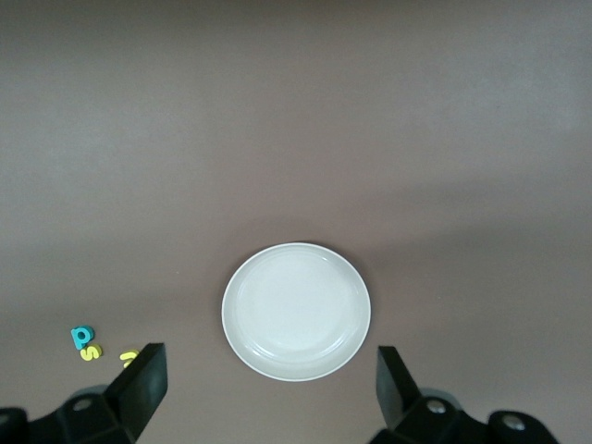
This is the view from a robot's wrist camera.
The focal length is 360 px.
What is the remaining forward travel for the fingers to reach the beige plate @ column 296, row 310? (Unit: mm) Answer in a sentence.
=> The gripper's remaining advance to be level with the beige plate @ column 296, row 310 is 326 millimetres.
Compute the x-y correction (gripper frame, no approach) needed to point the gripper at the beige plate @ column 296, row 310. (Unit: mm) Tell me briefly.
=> You'd move 11 millimetres to the right and 100 millimetres down.
